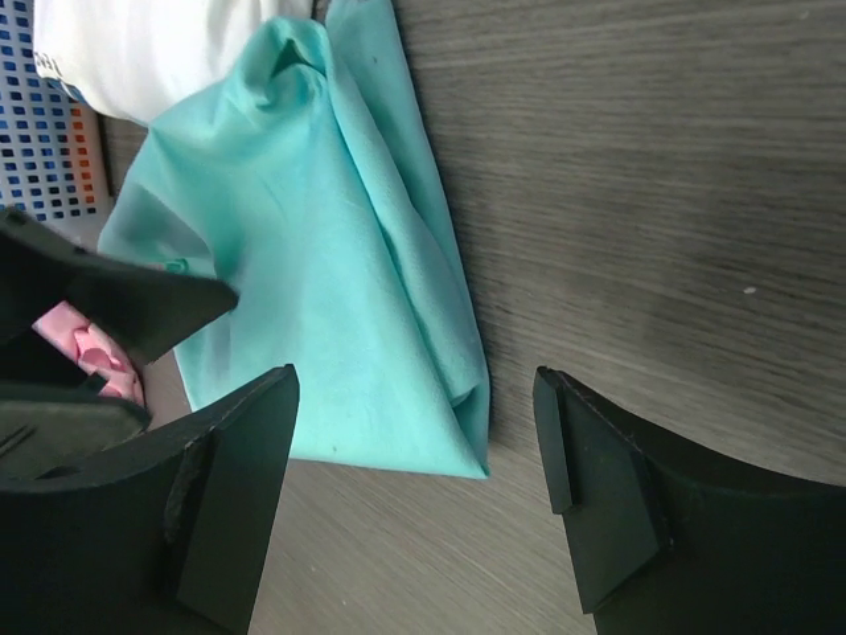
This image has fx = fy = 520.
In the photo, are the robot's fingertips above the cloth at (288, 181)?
No.
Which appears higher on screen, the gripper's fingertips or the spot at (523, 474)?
The gripper's fingertips.
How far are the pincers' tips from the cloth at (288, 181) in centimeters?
11.4 cm.
